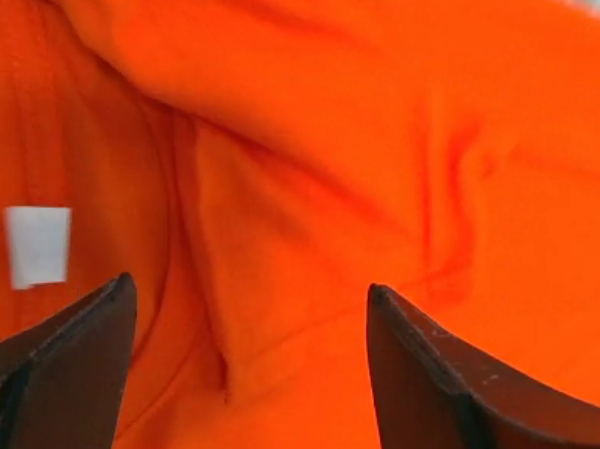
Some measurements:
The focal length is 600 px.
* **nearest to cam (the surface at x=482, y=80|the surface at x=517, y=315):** the surface at x=482, y=80
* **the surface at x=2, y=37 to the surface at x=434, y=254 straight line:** 20.5 cm
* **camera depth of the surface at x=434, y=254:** 29.2 cm
